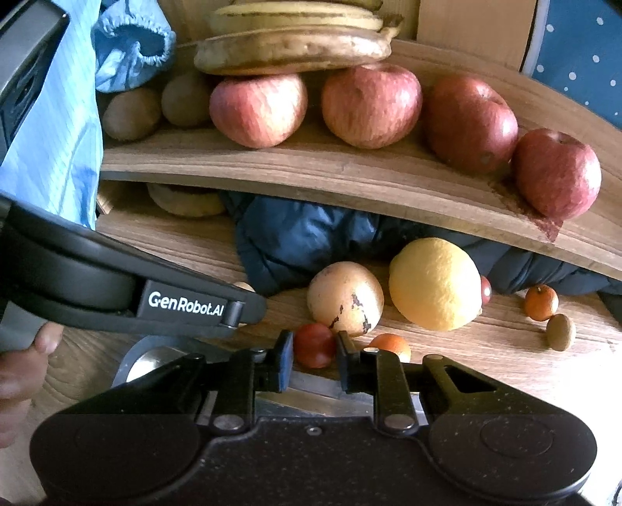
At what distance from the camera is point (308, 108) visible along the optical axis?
19.0cm

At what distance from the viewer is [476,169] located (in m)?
0.159

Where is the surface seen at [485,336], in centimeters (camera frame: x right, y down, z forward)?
(12.3, 4.9, 17.9)

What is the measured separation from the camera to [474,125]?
0.138 m

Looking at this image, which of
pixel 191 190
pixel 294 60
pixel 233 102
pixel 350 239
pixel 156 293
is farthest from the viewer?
pixel 191 190

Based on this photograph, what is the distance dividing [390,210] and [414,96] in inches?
2.89

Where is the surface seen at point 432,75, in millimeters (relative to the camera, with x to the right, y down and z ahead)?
(87, -143, 168)

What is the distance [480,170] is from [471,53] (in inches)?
4.01

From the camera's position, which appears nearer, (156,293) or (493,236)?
(156,293)

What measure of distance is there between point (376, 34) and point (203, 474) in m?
0.204

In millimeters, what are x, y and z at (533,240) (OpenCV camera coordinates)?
(139, -17, 146)

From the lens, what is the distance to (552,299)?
16.4 cm

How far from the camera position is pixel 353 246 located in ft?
0.635

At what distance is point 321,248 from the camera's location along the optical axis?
19.5 centimetres

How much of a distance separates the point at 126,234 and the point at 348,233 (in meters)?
0.211

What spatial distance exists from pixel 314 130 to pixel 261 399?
0.611 ft

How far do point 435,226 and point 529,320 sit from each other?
0.392 ft

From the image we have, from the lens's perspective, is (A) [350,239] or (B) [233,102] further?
(A) [350,239]

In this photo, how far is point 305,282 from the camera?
7.99 inches

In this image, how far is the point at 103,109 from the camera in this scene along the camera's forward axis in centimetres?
18.8

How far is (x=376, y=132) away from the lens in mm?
158

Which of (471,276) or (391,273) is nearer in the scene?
(471,276)

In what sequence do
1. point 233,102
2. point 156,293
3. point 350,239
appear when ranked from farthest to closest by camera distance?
point 350,239, point 233,102, point 156,293
